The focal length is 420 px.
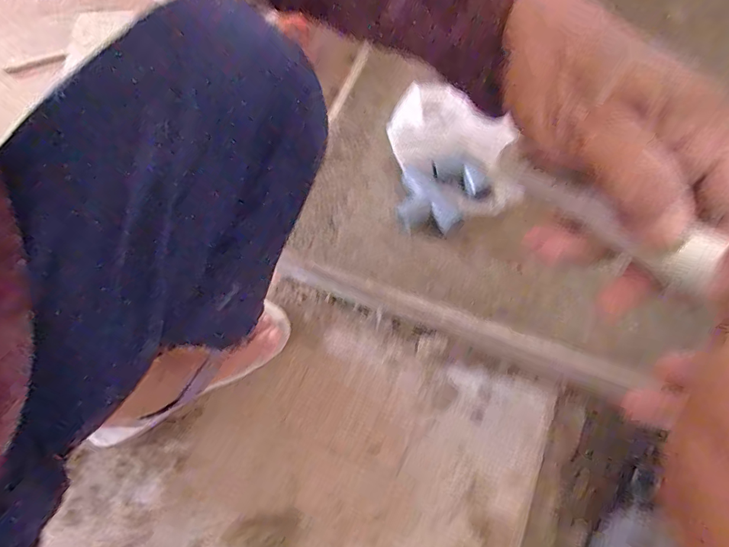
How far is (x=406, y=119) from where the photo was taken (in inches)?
18.06

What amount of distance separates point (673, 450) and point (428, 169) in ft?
1.355

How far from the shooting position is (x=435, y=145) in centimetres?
46.2

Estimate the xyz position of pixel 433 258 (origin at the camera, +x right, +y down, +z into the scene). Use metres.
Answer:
(0.077, -0.017, 0.457)

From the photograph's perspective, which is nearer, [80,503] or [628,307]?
[628,307]

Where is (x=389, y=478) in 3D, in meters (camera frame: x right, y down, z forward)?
(0.030, 0.236, 0.485)

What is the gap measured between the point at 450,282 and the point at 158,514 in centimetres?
41.7

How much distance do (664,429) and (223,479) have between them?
49.8 centimetres

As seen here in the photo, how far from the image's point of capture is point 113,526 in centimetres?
48.7

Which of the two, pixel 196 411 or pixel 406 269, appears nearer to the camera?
pixel 406 269

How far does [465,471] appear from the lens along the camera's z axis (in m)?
0.474

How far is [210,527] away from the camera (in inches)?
18.89

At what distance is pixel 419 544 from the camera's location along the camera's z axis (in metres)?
0.456

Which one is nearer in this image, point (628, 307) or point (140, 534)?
point (628, 307)

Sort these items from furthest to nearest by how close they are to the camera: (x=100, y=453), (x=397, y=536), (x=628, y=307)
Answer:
(x=100, y=453) > (x=397, y=536) > (x=628, y=307)

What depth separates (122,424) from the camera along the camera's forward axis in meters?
0.504

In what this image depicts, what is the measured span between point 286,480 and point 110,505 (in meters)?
0.197

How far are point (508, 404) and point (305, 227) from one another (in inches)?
12.36

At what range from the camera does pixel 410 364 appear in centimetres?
51.0

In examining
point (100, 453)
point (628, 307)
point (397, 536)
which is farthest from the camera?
point (100, 453)

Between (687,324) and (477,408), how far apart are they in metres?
0.233

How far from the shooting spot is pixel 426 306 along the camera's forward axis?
45.1cm

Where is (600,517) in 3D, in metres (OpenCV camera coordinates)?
(0.275, 0.283, 0.471)
